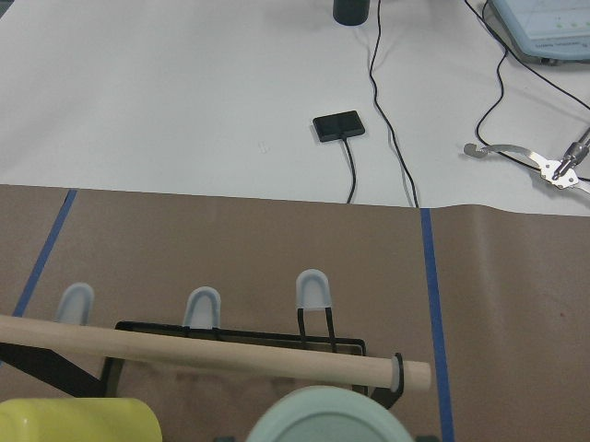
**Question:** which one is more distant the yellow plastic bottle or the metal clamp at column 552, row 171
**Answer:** The metal clamp.

